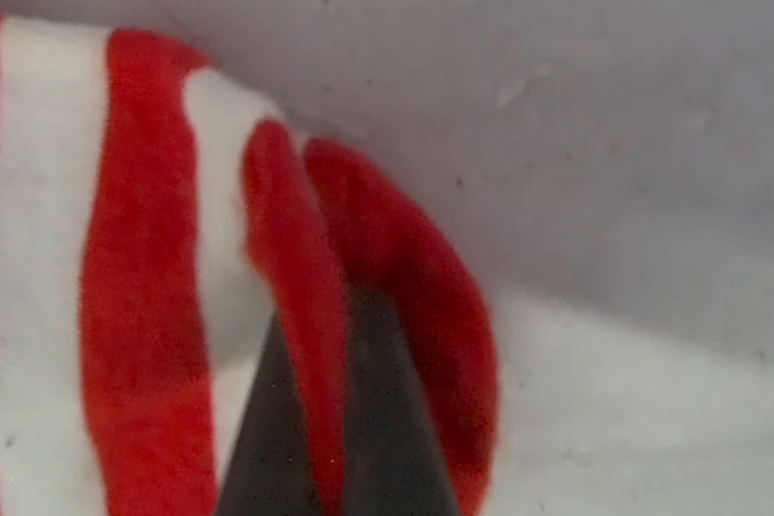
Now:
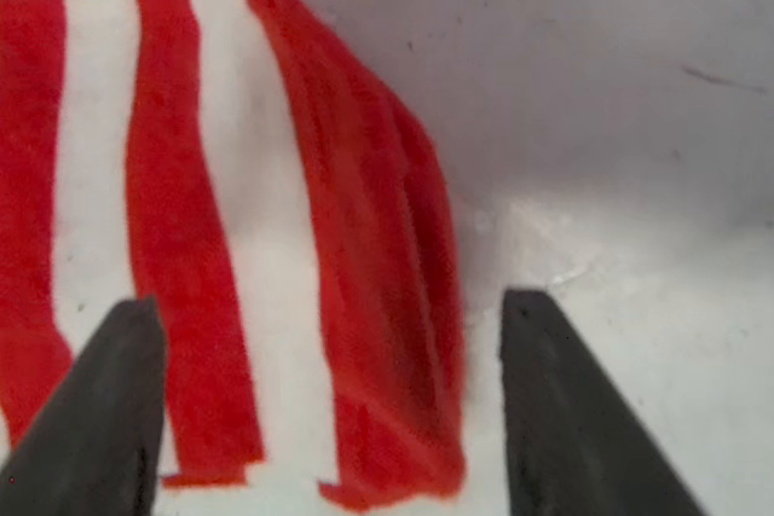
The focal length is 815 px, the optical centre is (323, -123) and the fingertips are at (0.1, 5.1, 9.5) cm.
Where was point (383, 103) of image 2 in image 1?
[431, 263]
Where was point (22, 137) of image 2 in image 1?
out of view
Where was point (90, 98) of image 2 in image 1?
[29, 180]
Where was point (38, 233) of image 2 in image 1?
out of view
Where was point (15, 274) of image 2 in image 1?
out of view
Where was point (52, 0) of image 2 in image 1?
out of view
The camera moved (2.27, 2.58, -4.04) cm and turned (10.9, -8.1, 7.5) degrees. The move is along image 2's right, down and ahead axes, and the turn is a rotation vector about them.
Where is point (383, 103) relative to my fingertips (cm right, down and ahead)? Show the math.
Match in image 1: (431, 263)
Lens distortion: small
Without the rotation = (431, 263) rotated by (-10.9, 8.1, -7.5) degrees = (642, 464)
Disparity in y = 464 − 103 = 361 px
Pixels from centre = 464 − (-123) = 587 px
Depth = (focal length × move down − pixels from centre × move ahead) ÷ disparity = (815 × 2.58 − 587 × (-4.04)) ÷ 361 = (2102.7 − (-2371.48)) ÷ 361 = 4474.18 ÷ 361 = 12.4 cm
Right of the camera ≈ 0.9 cm
Down from the camera ≈ 3.2 cm
From the fingertips = (right, down, depth) − fingertips = (0.9, 3.2, 12.4) − (0.1, 5.1, 9.5) = (0.8, -1.9, 2.9) cm
Between the fingers? no
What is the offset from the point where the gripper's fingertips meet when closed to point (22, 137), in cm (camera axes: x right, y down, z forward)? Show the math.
Match in image 1: out of view, so can't triangulate
Estimated depth ≈ 14.4 cm
Right of the camera ≈ -5.3 cm
Down from the camera ≈ 4.3 cm
From the fingertips = (right, down, depth) − fingertips = (-5.3, 4.3, 14.4) − (0.1, 5.1, 9.5) = (-5.4, -0.8, 4.9) cm
Between the fingers? no
